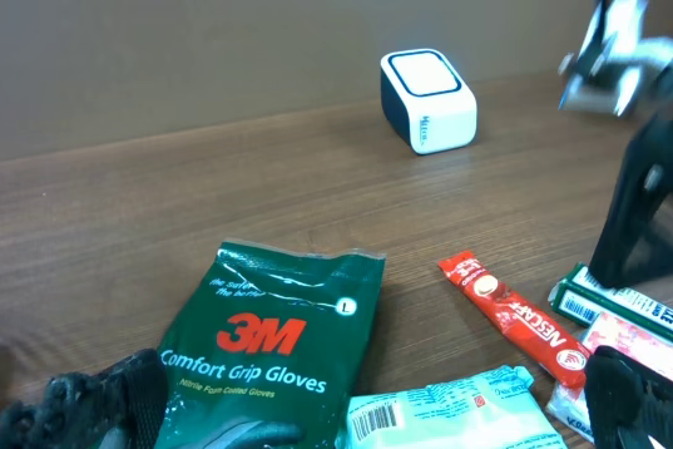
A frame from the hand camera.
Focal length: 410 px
Relative to where the gripper currently aims, the small white box at (425, 94) lies 5 cm right and 0 cm up.
